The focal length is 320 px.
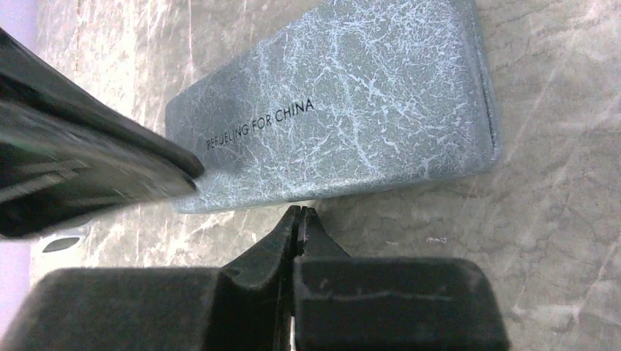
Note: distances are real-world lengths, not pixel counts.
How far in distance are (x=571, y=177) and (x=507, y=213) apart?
0.066 feet

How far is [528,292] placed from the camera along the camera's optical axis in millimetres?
98

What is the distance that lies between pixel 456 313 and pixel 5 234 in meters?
0.16

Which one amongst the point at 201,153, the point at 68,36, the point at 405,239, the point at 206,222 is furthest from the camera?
the point at 68,36

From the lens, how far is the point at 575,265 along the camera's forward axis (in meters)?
0.09

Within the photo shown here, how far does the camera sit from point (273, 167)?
0.12m

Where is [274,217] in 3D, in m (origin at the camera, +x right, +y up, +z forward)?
(-0.023, -0.024, 0.172)

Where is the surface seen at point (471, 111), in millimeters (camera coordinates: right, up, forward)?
(39, 16, 80)

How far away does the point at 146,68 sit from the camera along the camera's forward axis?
278 millimetres

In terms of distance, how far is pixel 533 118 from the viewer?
9.8cm

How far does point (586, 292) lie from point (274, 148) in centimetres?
10.7

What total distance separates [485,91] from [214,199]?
11.7 cm

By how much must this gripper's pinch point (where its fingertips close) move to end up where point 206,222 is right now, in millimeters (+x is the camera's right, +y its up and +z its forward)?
(-69, -14, 65)

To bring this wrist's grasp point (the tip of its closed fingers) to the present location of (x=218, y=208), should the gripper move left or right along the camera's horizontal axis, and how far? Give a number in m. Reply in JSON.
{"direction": "left", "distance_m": 0.040}

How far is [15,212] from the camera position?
0.13 meters

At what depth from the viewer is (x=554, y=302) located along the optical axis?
94 millimetres

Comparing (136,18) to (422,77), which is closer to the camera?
(422,77)

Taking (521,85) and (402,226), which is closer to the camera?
(521,85)

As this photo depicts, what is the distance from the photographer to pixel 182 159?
0.12m

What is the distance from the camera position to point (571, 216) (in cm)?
9.2

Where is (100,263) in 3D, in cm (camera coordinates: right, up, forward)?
(-24.1, -10.0, 35.2)

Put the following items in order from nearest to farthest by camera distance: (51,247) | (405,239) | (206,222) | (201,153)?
(405,239), (201,153), (206,222), (51,247)

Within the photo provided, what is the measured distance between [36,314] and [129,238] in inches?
12.30

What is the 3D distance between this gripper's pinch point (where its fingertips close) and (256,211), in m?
0.04

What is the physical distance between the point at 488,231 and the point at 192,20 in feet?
0.77

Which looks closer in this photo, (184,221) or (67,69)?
(184,221)

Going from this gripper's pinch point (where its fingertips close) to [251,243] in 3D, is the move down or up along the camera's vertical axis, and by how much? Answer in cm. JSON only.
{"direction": "down", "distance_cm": 2.2}
